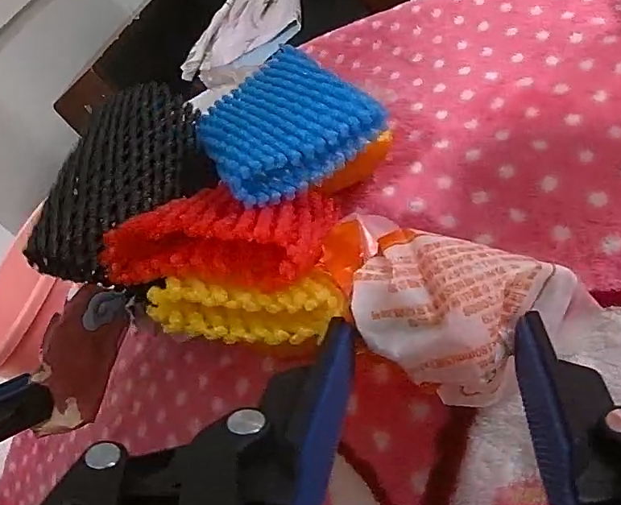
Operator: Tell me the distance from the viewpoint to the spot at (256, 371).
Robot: 0.203 metres
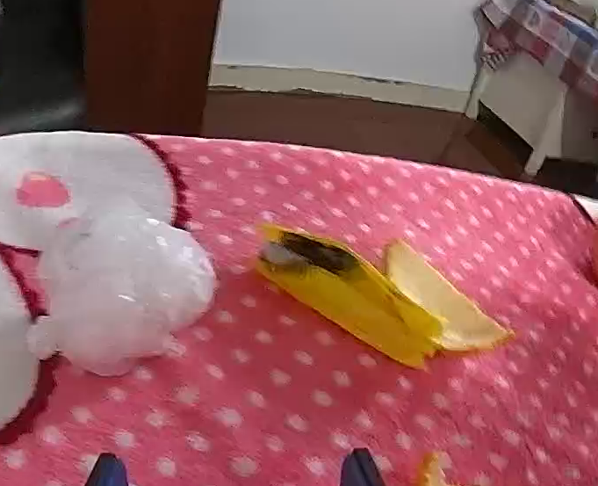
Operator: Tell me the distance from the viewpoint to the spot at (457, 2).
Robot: 1.640 metres
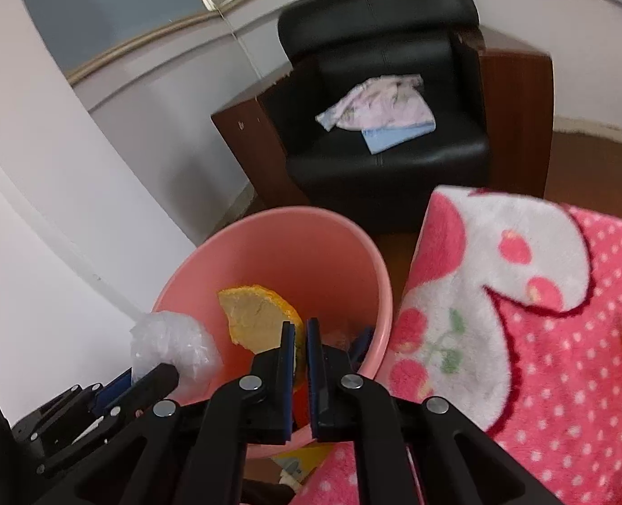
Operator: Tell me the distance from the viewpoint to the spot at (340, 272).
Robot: 0.246 metres
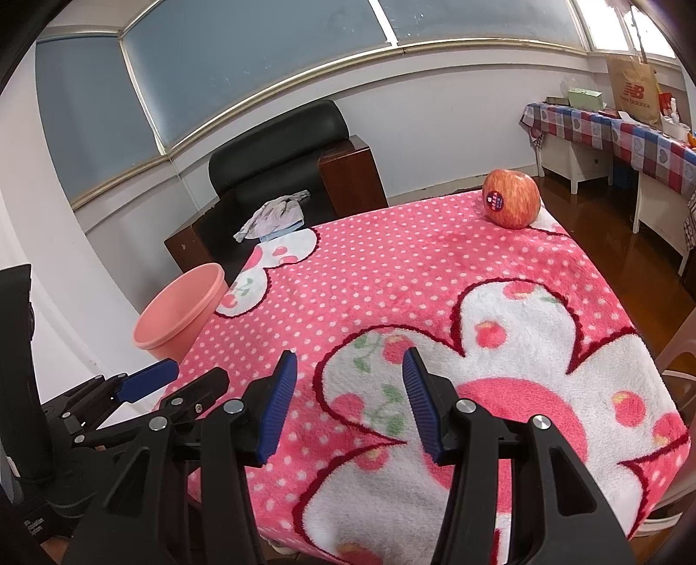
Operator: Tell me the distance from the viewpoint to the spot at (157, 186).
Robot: 1.244 metres
